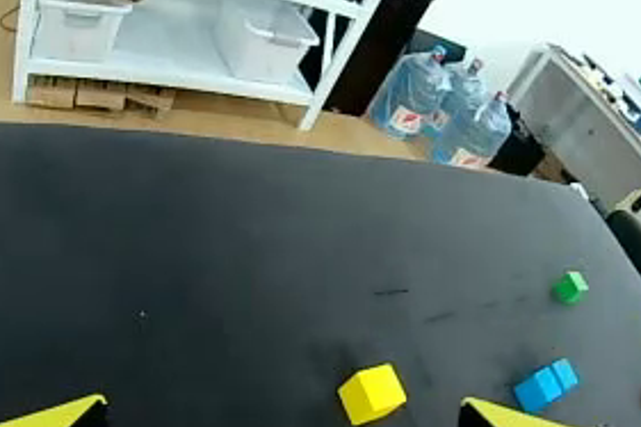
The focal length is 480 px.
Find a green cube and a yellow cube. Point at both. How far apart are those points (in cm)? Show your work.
Green cube: pixel (571, 286), depth ≈ 51.7 cm
Yellow cube: pixel (375, 391), depth ≈ 30.2 cm
Gap in the image plane ≈ 30.0 cm
Depth gap = 51.7 - 30.2 = 21.5 cm
Total distance = sqrt(gap in the image plane^2 + depth gap^2) = sqrt(30.0^2 + 21.5^2) = 36.9 cm
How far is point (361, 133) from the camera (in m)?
2.041
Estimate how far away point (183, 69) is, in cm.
155.0
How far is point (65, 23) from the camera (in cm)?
126.5
